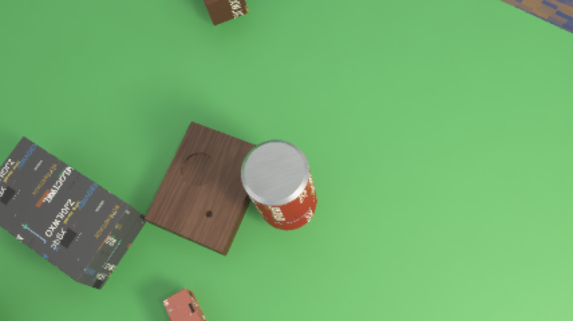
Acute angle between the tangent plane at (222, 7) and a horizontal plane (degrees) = 90
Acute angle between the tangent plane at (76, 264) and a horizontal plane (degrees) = 1
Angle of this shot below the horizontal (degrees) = 71
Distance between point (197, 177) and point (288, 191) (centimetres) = 16
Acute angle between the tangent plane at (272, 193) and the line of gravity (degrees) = 88
